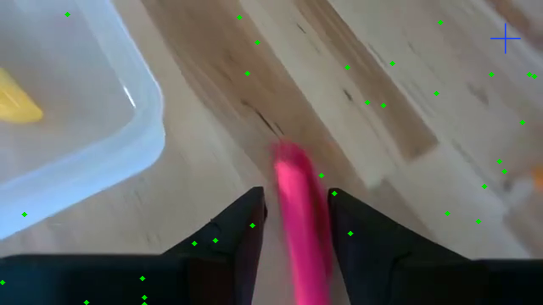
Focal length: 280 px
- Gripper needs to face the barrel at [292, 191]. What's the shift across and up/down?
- 0.1 inches to the left and 0.4 inches up.
